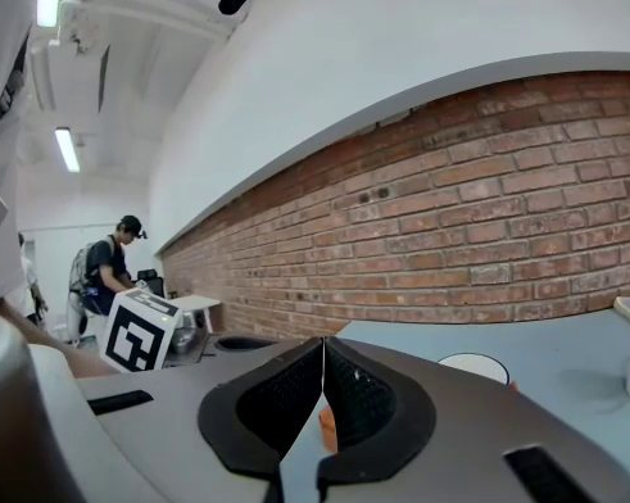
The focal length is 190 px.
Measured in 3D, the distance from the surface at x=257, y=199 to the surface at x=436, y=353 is 39.9 in.
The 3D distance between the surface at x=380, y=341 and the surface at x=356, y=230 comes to 14.5 in.
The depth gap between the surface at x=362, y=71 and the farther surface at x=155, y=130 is 67.9 in.
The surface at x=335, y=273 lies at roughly 29.1 in from the camera.
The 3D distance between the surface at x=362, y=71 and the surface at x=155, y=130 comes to 130.3 in.
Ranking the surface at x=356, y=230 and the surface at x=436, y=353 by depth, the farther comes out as the surface at x=356, y=230.
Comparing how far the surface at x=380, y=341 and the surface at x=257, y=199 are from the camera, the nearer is the surface at x=380, y=341.
